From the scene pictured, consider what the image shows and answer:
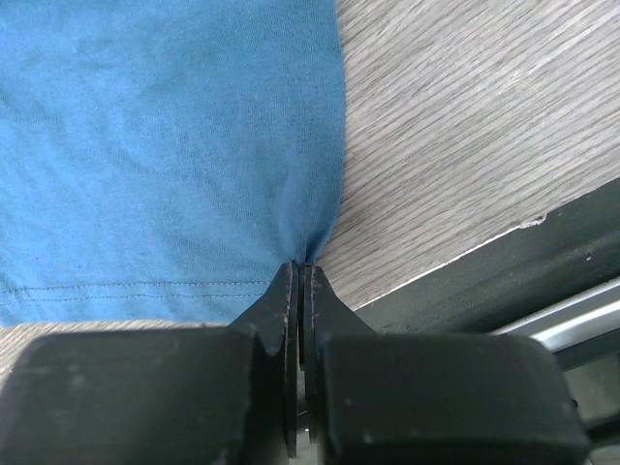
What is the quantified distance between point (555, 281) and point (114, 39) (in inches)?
7.75

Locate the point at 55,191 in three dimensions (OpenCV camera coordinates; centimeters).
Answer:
(-11.2, -1.8, 16.4)

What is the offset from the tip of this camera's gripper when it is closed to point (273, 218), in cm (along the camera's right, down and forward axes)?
(-1.2, -2.3, 0.0)

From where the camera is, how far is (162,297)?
0.560 ft

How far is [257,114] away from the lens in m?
0.137

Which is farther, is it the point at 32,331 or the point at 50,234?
the point at 32,331

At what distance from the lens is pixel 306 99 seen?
133 mm

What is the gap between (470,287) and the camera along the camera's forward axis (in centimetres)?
16.0

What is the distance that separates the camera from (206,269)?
163mm

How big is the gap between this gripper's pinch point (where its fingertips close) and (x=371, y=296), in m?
0.028

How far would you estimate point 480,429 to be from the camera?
0.096ft

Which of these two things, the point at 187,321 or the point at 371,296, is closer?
the point at 371,296

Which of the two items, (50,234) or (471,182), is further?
(50,234)

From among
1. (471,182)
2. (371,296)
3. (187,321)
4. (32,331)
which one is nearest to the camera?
(471,182)

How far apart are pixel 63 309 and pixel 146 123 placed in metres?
0.105

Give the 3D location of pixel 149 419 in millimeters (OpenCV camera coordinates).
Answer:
(-13, 15, 30)

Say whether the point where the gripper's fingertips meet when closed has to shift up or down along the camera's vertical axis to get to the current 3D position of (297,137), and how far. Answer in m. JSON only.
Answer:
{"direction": "up", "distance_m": 0.052}

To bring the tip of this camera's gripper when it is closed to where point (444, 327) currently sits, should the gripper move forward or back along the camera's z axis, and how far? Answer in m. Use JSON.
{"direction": "forward", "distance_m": 0.021}

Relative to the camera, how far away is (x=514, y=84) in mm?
121

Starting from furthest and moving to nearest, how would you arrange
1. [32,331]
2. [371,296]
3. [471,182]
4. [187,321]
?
[32,331], [187,321], [371,296], [471,182]

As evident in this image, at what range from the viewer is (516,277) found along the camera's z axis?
0.157 meters

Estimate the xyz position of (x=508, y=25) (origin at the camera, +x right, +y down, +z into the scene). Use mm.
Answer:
(61, -64, 116)

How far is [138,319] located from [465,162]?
156 mm

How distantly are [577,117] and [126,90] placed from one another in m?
0.159

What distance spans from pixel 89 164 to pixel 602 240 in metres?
0.209

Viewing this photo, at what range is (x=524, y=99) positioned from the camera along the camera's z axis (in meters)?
0.121
